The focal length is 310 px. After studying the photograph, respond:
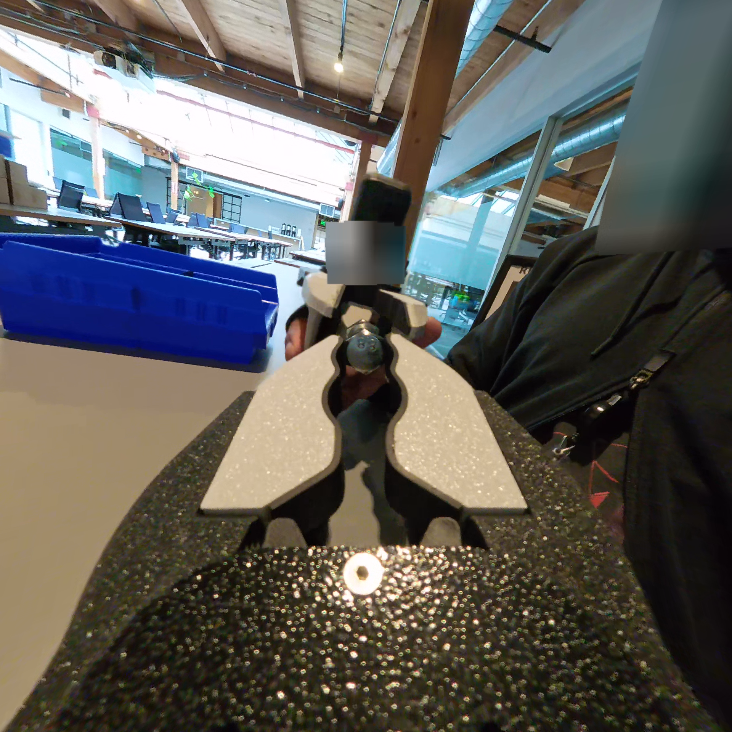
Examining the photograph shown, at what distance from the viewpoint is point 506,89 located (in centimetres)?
333.6

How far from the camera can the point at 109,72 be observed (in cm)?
435.7

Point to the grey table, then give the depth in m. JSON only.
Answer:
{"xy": [99, 427], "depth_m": 0.238}

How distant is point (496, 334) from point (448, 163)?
526.9 centimetres

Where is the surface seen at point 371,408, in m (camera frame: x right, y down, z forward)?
(0.006, 0.052, 0.377)

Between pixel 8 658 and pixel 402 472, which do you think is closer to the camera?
pixel 402 472

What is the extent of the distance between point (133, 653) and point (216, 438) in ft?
0.141

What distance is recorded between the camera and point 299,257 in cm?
483.2

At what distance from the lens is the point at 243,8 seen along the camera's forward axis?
12.114ft

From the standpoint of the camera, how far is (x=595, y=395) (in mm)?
234

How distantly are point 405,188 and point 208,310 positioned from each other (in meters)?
0.264

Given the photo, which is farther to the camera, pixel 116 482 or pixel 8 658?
pixel 116 482

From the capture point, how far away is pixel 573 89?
7.685 feet

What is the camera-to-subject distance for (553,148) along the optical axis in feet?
8.888

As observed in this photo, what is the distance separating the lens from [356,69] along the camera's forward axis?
4278 mm

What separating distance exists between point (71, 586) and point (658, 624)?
290 millimetres

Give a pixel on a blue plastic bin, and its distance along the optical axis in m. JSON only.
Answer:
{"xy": [134, 301], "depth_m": 0.353}

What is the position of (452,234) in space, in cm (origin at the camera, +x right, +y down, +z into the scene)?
(132.9, -202.1, 472.5)

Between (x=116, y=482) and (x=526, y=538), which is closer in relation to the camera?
(x=526, y=538)

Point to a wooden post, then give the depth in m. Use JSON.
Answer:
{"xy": [424, 99], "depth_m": 1.482}
